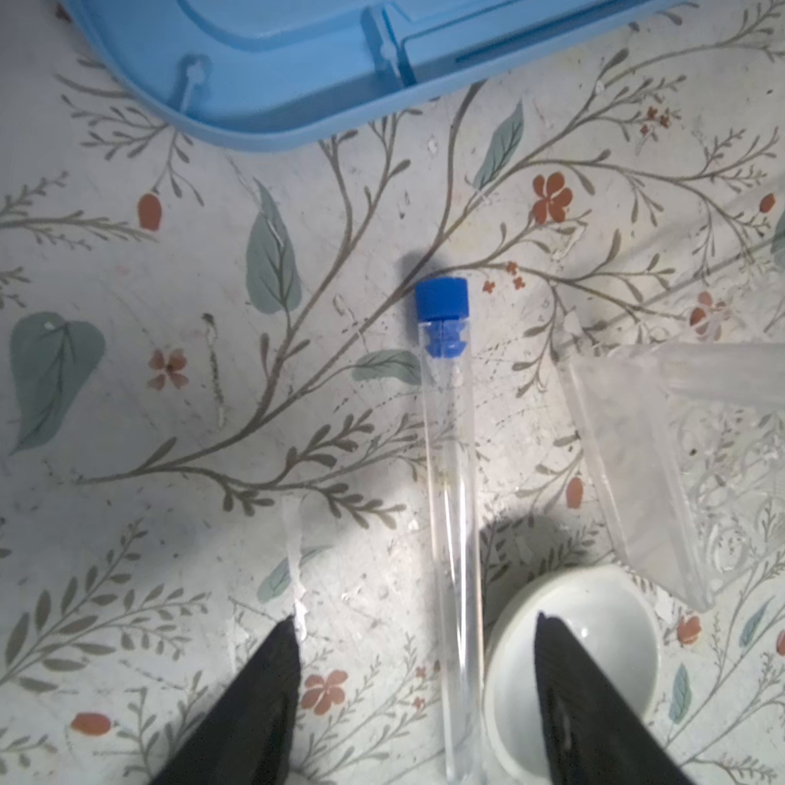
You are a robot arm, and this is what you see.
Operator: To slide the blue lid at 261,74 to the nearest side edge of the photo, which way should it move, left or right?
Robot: left
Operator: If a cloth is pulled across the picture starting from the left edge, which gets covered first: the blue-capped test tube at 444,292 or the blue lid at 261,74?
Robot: the blue lid
